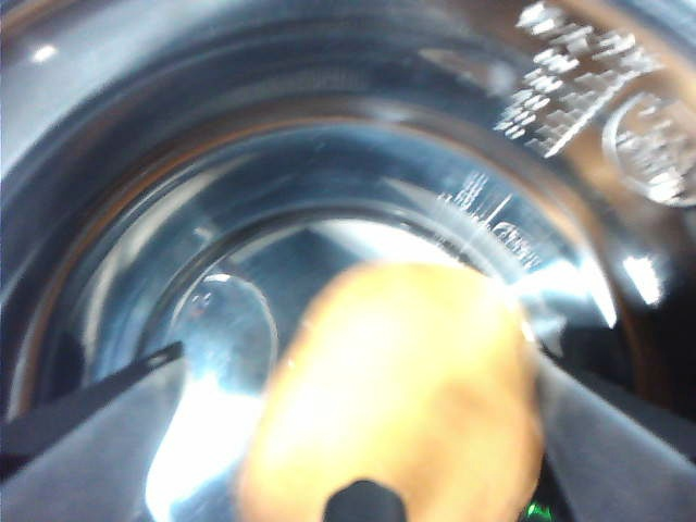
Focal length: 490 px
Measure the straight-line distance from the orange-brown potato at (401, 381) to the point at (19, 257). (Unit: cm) Estimated: 11.3 cm.
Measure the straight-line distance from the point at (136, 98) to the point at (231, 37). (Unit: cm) Estimated: 3.0 cm.
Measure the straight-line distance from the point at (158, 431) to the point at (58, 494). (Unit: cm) Estimated: 3.1 cm.
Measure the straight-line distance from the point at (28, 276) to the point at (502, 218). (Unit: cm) Estimated: 13.9 cm.
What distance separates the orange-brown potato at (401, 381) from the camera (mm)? 89 mm or so.
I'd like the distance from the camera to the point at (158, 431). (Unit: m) Maybe 0.088 m.
